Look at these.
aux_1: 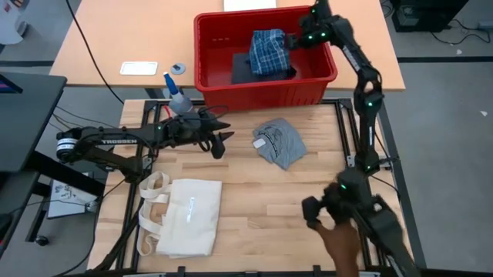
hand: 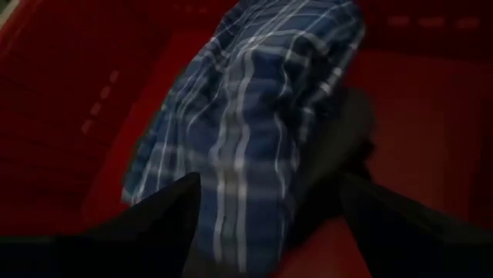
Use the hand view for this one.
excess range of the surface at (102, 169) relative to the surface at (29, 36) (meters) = 0.117
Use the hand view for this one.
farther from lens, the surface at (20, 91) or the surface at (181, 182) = surface at (20, 91)
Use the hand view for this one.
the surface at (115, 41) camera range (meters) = 0.397
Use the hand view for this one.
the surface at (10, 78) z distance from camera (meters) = 0.303
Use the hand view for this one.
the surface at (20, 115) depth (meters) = 0.320
